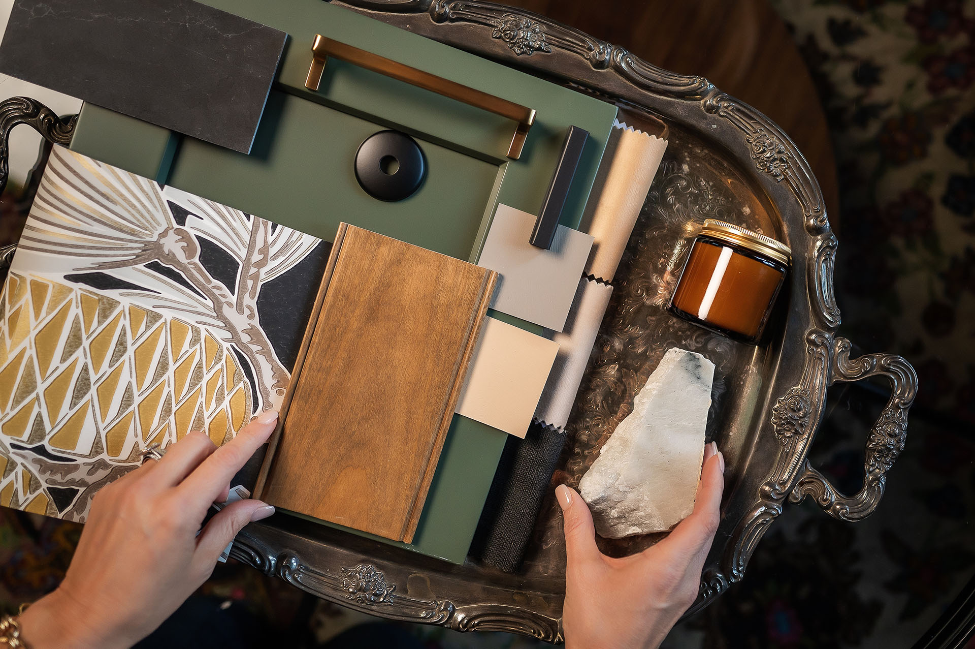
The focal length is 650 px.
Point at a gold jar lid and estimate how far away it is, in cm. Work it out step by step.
Position in the image: (747, 239)
Edge pixels: (704, 223), (791, 256)
Size in pixels = sqrt((791 - 704)^2 + (256 - 223)^2) = 93 px
Physical size ≈ 6.2 cm
Depth = focal length * physical size / size in pixels = 650 * 6.2 / 93 = 43.3 cm
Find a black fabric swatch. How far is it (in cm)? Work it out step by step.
Position in the image: (516, 497)
Edge pixels: (490, 565), (545, 427)
Size in pixels = sqrt((545 - 490)^2 + (565 - 427)^2) = 149 px
Physical size ≈ 10.5 cm
Depth = focal length * physical size / size in pixels = 650 * 10.5 / 149 = 45.8 cm
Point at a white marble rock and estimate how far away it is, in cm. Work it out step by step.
Position in the image: (653, 451)
Edge pixels: (614, 537), (698, 353)
Size in pixels = sqrt((698 - 614)^2 + (537 - 353)^2) = 202 px
Physical size ≈ 14.0 cm
Depth = focal length * physical size / size in pixels = 650 * 14.0 / 202 = 45.0 cm
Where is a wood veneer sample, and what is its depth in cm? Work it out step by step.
Position in the image: (377, 384)
Edge pixels: (332, 522), (417, 247)
Size in pixels = sqrt((417 - 332)^2 + (522 - 247)^2) = 288 px
Physical size ≈ 18.8 cm
Depth = focal length * physical size / size in pixels = 650 * 18.8 / 288 = 42.4 cm
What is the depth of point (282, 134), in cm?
43.7
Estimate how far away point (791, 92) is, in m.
0.546
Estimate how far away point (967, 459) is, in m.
0.642
